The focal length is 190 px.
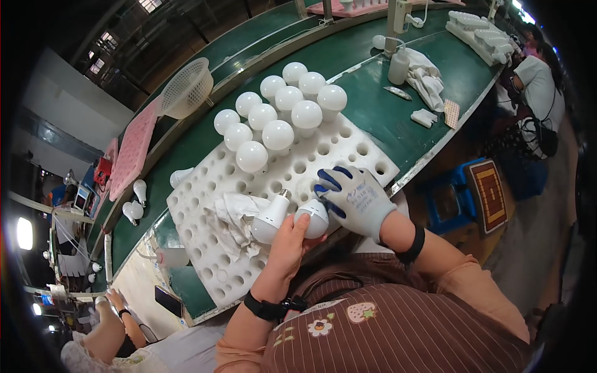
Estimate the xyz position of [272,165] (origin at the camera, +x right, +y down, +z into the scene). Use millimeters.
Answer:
(-63, -62, 448)

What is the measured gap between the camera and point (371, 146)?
411 millimetres

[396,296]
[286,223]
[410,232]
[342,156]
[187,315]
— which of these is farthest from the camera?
[187,315]

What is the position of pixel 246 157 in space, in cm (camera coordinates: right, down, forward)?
(-10.5, -6.9, 36.6)

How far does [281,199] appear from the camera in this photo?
38.8 cm

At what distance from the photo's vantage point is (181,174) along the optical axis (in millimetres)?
532

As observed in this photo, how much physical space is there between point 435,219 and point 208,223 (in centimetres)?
113.6

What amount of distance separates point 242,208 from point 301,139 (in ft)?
0.70

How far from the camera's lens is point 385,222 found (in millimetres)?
270

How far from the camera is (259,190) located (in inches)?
17.28

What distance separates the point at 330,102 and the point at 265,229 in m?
0.30

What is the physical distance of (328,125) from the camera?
442mm

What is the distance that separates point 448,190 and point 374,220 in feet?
3.15

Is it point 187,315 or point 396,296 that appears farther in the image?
point 187,315

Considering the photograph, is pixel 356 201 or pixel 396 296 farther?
pixel 356 201

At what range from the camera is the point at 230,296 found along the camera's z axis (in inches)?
15.40

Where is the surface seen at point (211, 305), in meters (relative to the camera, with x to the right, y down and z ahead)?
(-0.273, 0.350, 0.470)

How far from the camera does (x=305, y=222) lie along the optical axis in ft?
1.04

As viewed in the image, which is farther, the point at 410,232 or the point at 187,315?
the point at 187,315

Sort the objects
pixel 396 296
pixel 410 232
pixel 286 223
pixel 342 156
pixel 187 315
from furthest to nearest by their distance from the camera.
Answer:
1. pixel 187 315
2. pixel 342 156
3. pixel 286 223
4. pixel 410 232
5. pixel 396 296

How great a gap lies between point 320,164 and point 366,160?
0.350ft

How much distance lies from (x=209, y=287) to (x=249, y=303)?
0.623ft

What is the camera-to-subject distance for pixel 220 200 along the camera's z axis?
1.230ft
